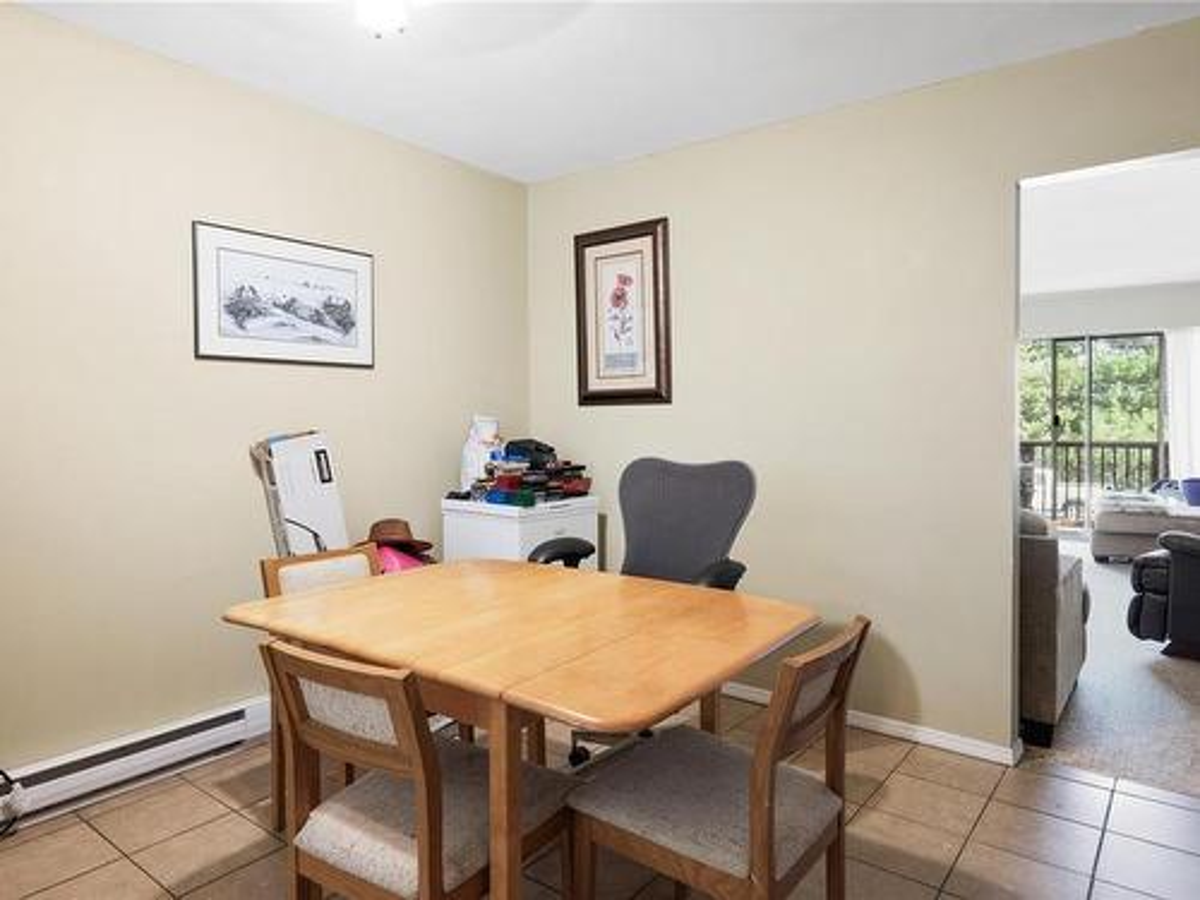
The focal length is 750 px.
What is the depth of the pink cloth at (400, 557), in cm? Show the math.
Edges: (379, 566), (423, 561)
Real span: about 16.5 cm
Apparent span = sqrt((423 - 379)^2 + (566 - 561)^2) = 44 px
Distance = focal length * real span / apparent span = 750 * 16.5 / 44 = 281.2 cm
